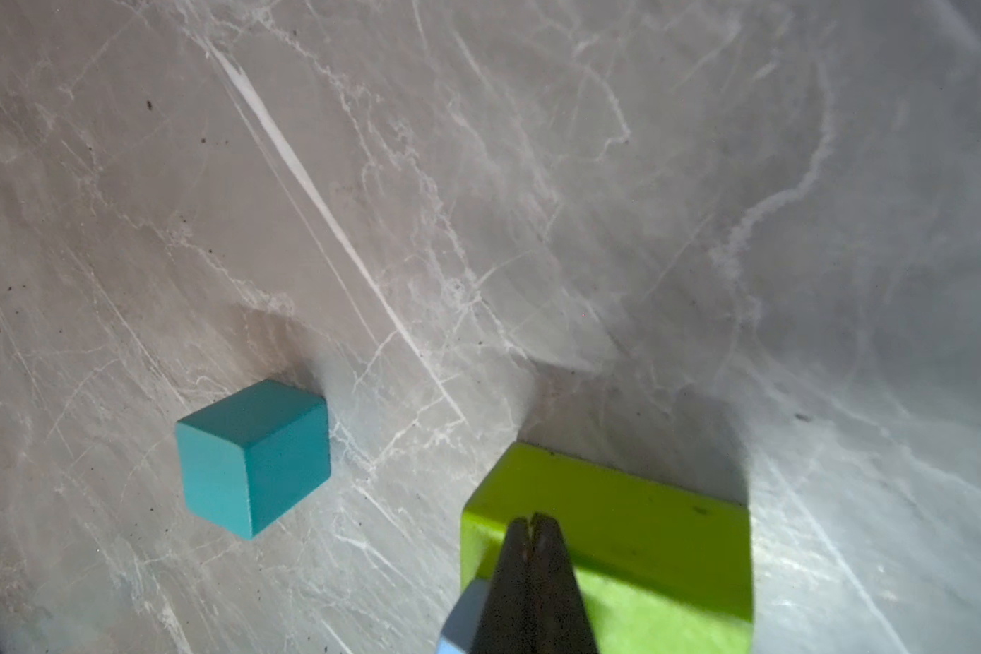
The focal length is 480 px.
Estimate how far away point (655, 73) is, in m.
0.102
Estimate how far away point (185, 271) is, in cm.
17.6
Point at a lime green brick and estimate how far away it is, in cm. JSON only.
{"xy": [658, 544], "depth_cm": 9.9}
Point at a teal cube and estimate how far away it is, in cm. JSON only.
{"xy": [253, 447], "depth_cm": 13.5}
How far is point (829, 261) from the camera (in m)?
0.096
